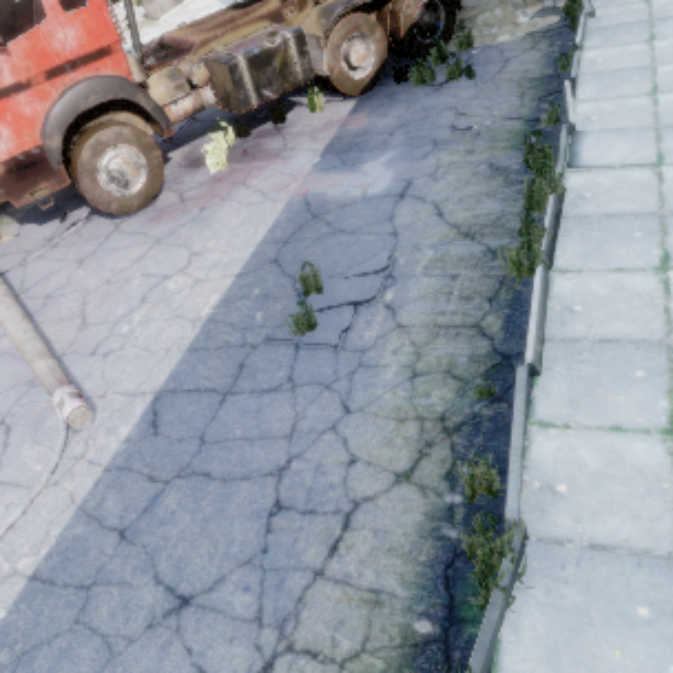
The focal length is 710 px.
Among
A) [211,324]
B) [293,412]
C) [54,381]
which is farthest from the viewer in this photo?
[211,324]

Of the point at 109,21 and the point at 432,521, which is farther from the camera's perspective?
the point at 109,21

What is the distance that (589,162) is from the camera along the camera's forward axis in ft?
26.9

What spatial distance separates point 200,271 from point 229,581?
437 centimetres

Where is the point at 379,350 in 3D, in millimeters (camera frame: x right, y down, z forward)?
(385, 123, 6519)

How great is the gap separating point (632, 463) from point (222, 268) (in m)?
5.07

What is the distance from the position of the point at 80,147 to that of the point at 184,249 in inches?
83.7

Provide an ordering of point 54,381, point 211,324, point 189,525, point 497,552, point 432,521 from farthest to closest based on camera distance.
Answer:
1. point 211,324
2. point 54,381
3. point 189,525
4. point 432,521
5. point 497,552

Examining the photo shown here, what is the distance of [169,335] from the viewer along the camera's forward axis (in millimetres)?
7511

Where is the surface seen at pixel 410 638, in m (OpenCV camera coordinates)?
(0.44, 1.81, 4.36)

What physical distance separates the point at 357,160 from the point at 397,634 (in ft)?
22.7

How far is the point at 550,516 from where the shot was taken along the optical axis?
15.7ft

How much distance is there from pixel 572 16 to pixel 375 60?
132 inches

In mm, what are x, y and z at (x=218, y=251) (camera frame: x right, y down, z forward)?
(-1483, -1069, 8717)

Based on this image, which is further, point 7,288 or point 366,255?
point 7,288

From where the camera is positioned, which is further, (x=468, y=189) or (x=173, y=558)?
(x=468, y=189)

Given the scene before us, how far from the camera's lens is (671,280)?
6362 millimetres

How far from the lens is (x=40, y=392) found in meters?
7.22

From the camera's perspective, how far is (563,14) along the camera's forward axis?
1246 cm

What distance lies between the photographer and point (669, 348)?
5.73 m

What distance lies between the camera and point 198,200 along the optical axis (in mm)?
10050

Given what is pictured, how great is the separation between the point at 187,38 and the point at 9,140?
343 centimetres

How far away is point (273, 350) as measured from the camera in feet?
22.6
